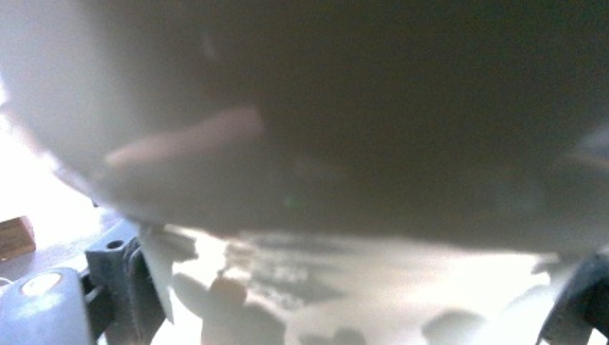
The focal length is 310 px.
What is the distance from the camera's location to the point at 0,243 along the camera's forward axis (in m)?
1.362
